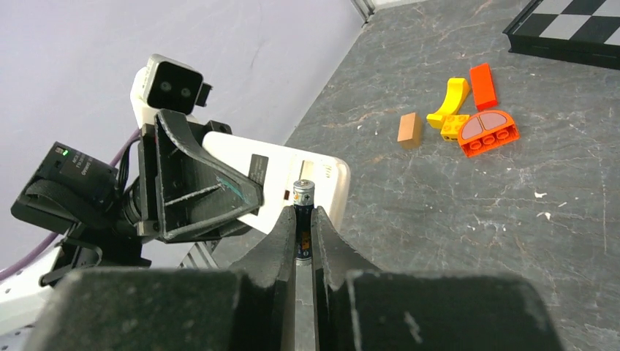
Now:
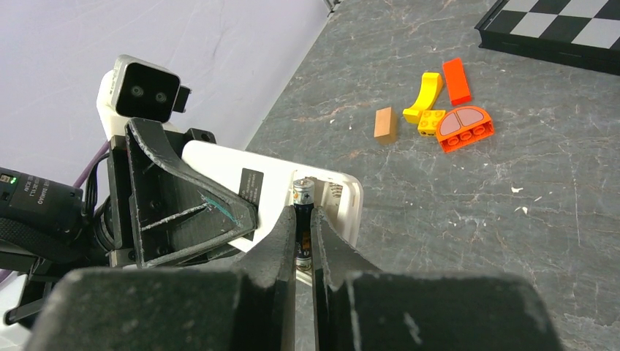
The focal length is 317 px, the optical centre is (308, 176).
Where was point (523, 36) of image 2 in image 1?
[552, 39]
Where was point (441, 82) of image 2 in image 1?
[467, 88]
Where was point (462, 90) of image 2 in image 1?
[488, 94]
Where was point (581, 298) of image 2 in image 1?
[604, 309]
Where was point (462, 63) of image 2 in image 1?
[490, 68]
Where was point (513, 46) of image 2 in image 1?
[543, 49]
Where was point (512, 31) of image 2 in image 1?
[541, 34]
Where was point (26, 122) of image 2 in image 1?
[90, 125]
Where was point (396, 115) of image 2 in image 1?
[421, 120]
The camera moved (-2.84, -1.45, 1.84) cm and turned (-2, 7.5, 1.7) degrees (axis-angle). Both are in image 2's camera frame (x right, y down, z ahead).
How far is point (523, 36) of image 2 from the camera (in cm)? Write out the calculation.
Same point in image 1: (552, 39)
Lens distortion: small
Without the rotation = (552, 39) rotated by (2, -7.5, -1.7) degrees = (491, 32)
Disparity in x = 491 - 523 = -32 px
Pixels from centre = 491 - 308 = 183 px
Depth = (focal length * move right - pixels from centre * move ahead) / disparity = (317 * (-2.84) - 183 * 1.84) / (-32) = (-900.28 - 336.72) / (-32) = -1237 / (-32) = 38.7 cm
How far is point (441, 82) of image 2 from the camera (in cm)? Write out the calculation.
Same point in image 1: (467, 88)
Lens distortion: small
Without the rotation = (467, 88) rotated by (2, -7.5, -1.7) degrees = (417, 77)
Disparity in x = 417 - 441 = -24 px
Pixels from centre = 417 - 308 = 109 px
Depth = (focal length * move right - pixels from centre * move ahead) / disparity = (317 * (-2.84) - 109 * 1.84) / (-24) = (-900.28 - 200.56) / (-24) = -1100.84 / (-24) = 45.9 cm
